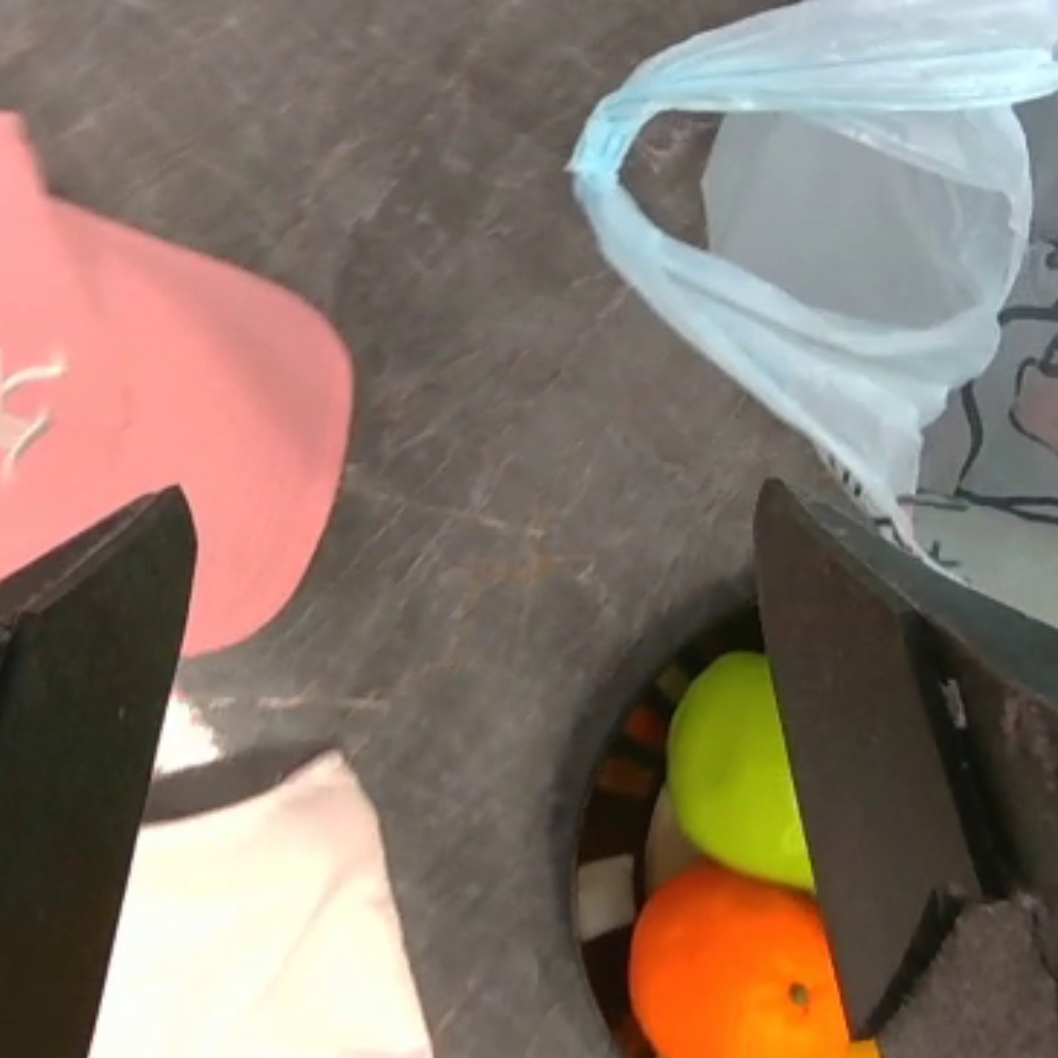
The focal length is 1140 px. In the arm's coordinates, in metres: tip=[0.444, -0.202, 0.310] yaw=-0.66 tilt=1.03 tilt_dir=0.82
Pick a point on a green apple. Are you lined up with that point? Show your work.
Green apple: at (731, 765)
Going straight down, the gripper lands at: (369, 529)
Gap right in the image ≈ 0.118 m
Gap up in the image ≈ -0.080 m
Image right, in the arm's axes = (cos(yaw), sin(yaw)) = (cos(-0.66), sin(-0.66)) = (0.790, -0.613)
Image up, in the arm's axes = (-sin(yaw), cos(yaw)) = (0.613, 0.790)
Move = gap right * image right + gap up * image up = 0.118 * (0.790, -0.613) + (-0.080) * (0.613, 0.790) = (0.044, -0.136) m
Target = tip + move = (0.444, -0.202) + (0.044, -0.136) = (0.488, -0.338) m
Distance to move = sqrt(0.044^2 + (-0.136)^2) = 0.143 m
Lined up (within 0.02 m)? 0.143 >= 0.02, so no
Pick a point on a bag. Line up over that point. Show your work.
Bag: at (1053, 178)
Going straight down, the gripper lands at: (369, 529)
Gap right in the image ≈ 0.294 m
Gap up in the image ≈ 0.147 m
Image right, in the arm's axes = (cos(yaw), sin(yaw)) = (cos(-0.66), sin(-0.66)) = (0.790, -0.613)
Image up, in the arm's axes = (-sin(yaw), cos(yaw)) = (0.613, 0.790)
Move = gap right * image right + gap up * image up = 0.294 * (0.790, -0.613) + 0.147 * (0.613, 0.790) = (0.322, -0.064) m
Target = tip + move = (0.444, -0.202) + (0.322, -0.064) = (0.766, -0.266) m
Distance to move = sqrt(0.322^2 + (-0.064)^2) = 0.328 m
Lined up before moving (within 0.02 m)? 0.328 >= 0.02, so no
